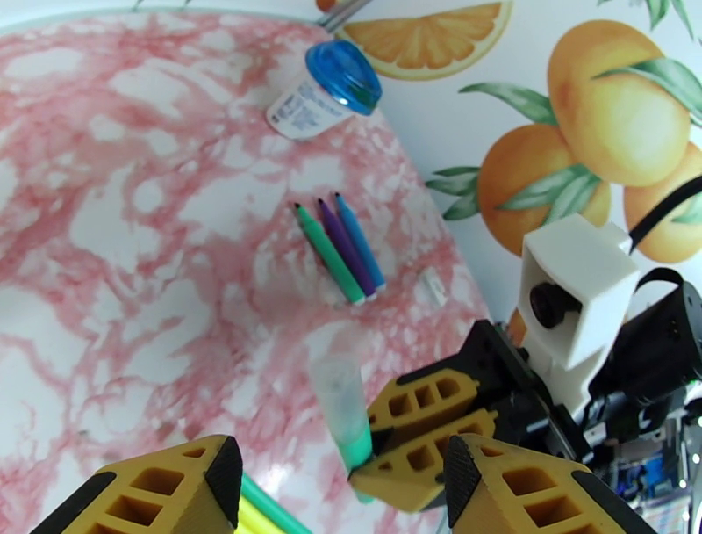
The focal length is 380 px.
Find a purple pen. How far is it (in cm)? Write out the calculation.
Position in the image: (333, 225)
Edges: (317, 199), (373, 297)
Apparent size = √((373 − 317)² + (297 − 199)²) = 113 px
Real size ≈ 12.1 cm
Depth = focal length × real size ÷ apparent size = 380 × 12.1 ÷ 113 = 40.7 cm
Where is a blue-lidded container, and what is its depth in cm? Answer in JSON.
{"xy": [337, 88], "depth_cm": 32.5}
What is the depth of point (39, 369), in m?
0.16
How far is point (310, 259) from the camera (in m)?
0.37
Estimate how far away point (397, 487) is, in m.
0.13
